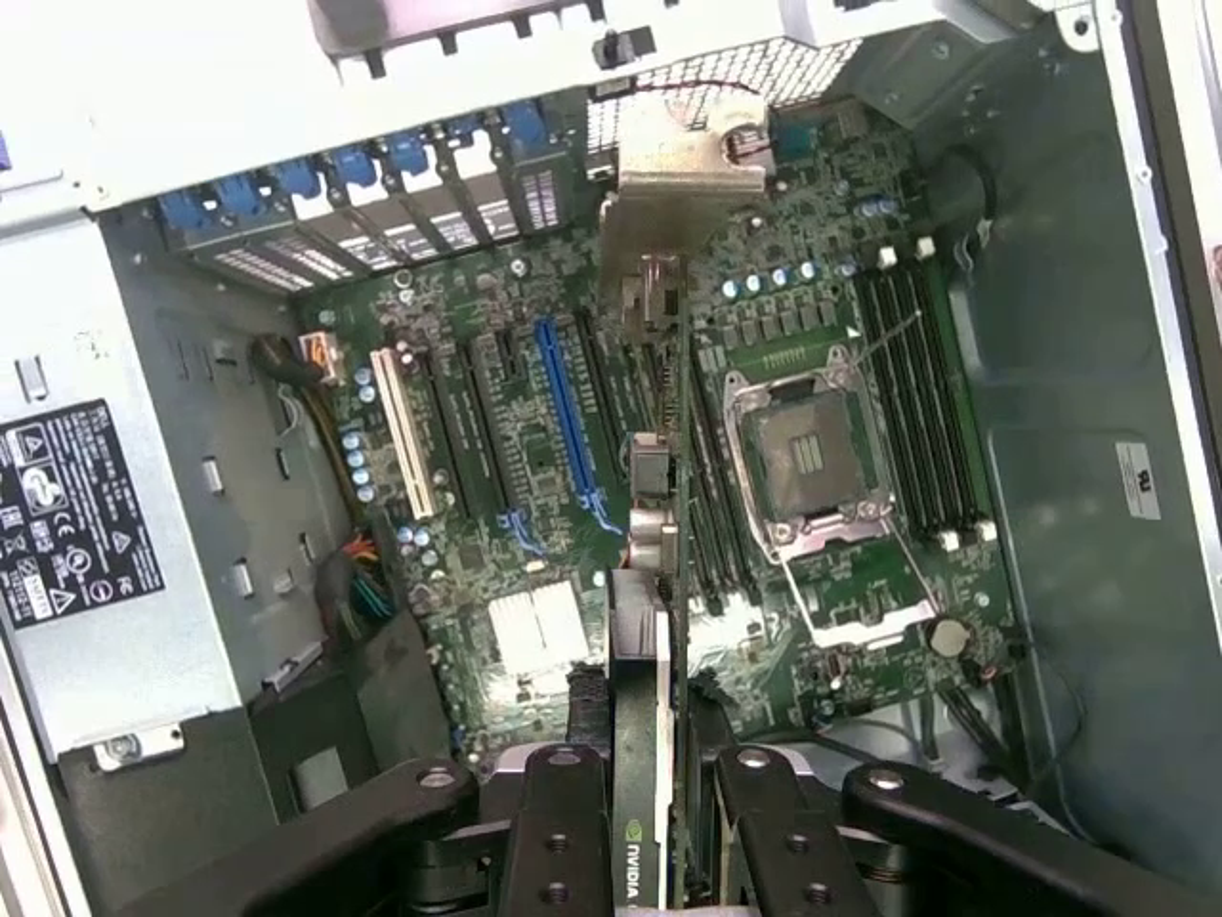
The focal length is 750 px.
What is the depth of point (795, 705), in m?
0.40
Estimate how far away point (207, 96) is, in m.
0.39
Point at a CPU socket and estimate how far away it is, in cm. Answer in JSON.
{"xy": [799, 430], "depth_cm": 38.8}
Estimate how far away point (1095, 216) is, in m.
0.26
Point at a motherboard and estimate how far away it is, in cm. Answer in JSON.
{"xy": [493, 392], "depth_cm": 38.3}
